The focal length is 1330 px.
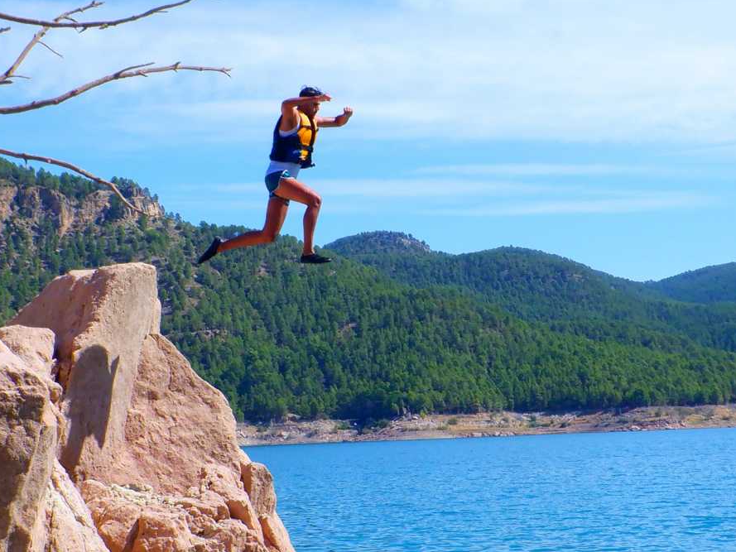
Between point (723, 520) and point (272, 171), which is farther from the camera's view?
point (723, 520)

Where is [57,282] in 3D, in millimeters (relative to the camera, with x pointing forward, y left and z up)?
(15265, 3531, -77)

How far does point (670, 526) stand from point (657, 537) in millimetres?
3139

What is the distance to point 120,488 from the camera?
14592mm

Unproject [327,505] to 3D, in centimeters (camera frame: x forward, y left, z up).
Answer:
(4859, 147, -839)

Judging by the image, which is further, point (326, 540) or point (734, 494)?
point (734, 494)

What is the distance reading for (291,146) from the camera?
13.3m

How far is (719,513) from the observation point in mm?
39433

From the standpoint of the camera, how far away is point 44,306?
1532 centimetres

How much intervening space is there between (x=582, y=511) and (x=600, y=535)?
8531mm

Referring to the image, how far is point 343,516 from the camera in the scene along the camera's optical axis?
42.6 meters

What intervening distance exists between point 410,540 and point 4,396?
24.3 meters

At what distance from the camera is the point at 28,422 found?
1031cm

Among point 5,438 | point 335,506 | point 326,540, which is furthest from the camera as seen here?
point 335,506

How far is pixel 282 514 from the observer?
4442cm

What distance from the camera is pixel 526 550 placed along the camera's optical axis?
30.3 m

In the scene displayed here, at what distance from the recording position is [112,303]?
48.0 ft

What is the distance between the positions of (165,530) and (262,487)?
2.86 metres

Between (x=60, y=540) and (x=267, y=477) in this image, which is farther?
(x=267, y=477)

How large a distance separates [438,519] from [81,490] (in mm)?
26915

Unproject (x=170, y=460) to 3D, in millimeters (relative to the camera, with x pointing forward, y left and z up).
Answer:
(15564, 2293, -2155)

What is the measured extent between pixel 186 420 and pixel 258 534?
6.00ft

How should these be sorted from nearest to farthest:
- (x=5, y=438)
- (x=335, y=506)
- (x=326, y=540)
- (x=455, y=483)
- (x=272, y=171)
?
(x=5, y=438) → (x=272, y=171) → (x=326, y=540) → (x=335, y=506) → (x=455, y=483)
